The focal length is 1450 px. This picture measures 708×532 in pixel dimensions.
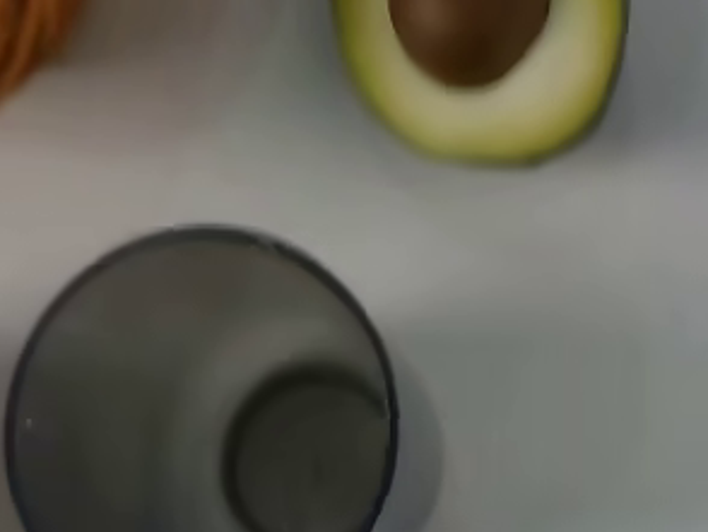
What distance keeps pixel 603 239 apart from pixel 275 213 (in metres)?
0.078

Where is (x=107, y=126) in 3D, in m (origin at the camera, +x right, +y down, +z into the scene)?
(-0.061, -0.034, 0.361)

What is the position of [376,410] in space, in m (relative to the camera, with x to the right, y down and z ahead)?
(0.005, 0.034, 0.337)

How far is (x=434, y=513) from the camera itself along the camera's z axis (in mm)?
332

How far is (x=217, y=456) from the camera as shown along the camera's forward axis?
34.1 cm

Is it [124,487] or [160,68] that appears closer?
[124,487]

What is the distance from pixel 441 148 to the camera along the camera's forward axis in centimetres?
31.4

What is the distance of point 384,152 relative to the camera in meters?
0.348

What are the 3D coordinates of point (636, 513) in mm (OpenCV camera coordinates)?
(64, 56, 325)

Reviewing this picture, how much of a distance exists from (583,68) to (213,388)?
4.34 inches

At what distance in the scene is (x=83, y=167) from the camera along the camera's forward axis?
14.19 inches

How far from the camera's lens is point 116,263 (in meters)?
0.253

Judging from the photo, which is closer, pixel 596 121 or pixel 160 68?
pixel 596 121

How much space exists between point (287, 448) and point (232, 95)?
0.088m

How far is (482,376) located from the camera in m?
0.336

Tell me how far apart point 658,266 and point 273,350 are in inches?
3.57

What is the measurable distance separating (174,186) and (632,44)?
0.376 ft

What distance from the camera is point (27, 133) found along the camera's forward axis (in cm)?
36.4

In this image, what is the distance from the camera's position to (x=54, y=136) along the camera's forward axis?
14.30 inches
